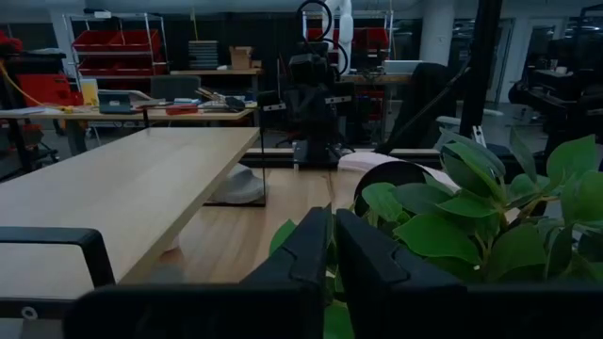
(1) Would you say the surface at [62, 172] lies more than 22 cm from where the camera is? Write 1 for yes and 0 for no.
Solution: 1
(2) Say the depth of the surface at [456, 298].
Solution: ~3.7 cm.
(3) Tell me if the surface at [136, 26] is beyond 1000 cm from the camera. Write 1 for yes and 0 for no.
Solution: 0
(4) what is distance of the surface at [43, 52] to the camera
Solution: ~283.1 cm.
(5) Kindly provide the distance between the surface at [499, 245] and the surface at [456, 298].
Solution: ~12.9 cm.
